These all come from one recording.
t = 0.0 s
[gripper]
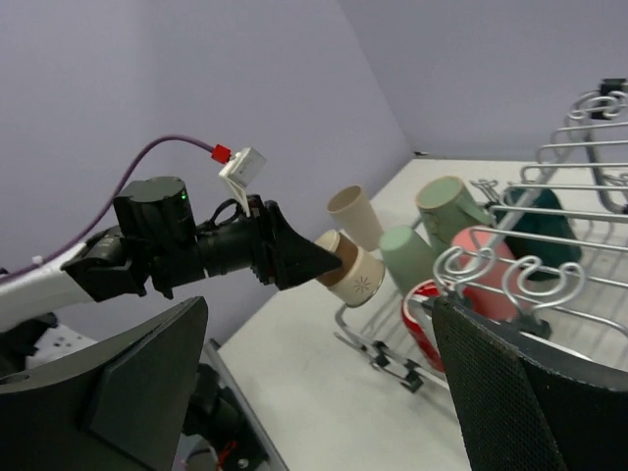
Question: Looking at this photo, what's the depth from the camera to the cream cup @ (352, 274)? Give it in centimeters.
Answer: 47.0 cm

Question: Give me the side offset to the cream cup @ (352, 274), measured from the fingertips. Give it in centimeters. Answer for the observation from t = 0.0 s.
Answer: Right: 3.9 cm

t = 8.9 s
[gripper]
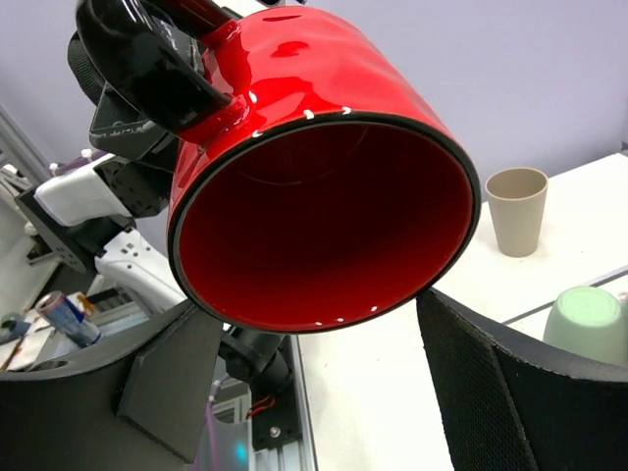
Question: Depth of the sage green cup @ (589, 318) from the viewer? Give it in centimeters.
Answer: 35.2 cm

